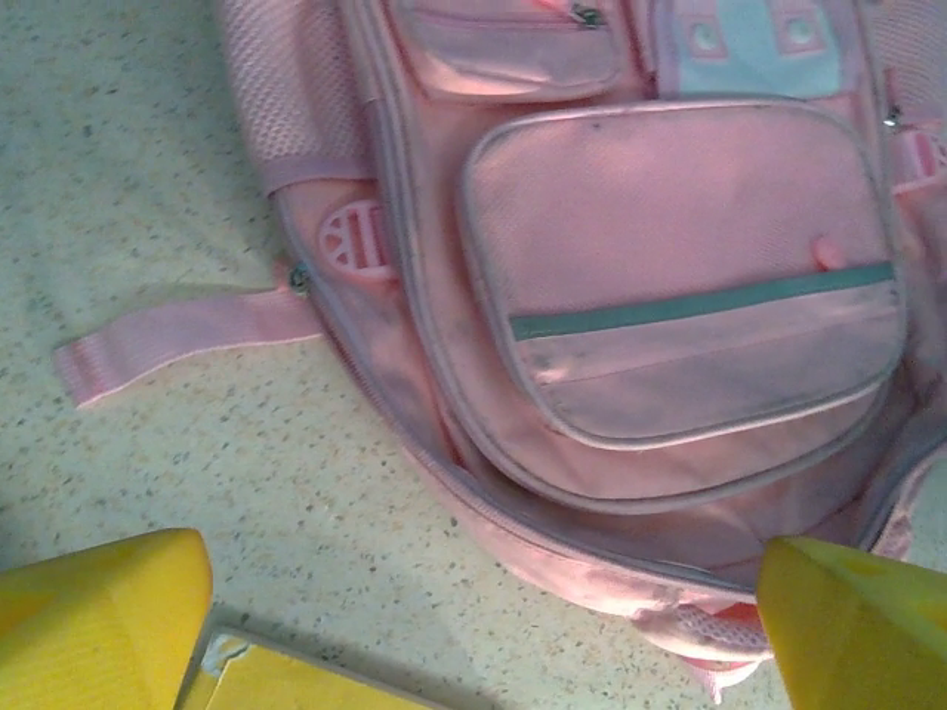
Q1. Robot self-check: advance 3 in in gripper direction; still short of the soft pink fabric backpack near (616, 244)? Yes or no?
A1. yes

Q2. Gripper needs to face the soft pink fabric backpack. What's the shift across and up/down? A rough figure will do.
A2. right: 2 in / up: 0 in

Q3. The narrow teal trim strip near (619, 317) - right of the hand or not? Yes or no?
A3. yes

